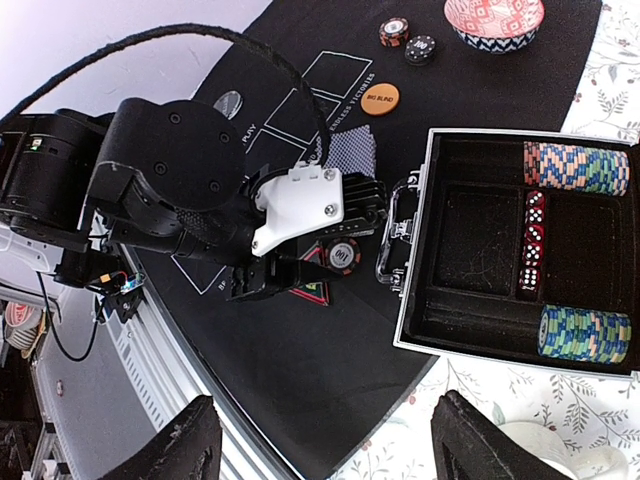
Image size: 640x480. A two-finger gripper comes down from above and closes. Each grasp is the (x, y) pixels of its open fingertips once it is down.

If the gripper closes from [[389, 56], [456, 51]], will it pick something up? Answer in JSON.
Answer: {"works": false, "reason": "blocked"}

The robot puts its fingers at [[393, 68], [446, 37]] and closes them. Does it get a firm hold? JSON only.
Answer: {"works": false, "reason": "blocked"}

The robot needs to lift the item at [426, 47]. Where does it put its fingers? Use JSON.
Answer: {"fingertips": [[401, 75], [441, 33]]}

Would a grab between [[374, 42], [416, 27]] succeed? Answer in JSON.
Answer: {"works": true}

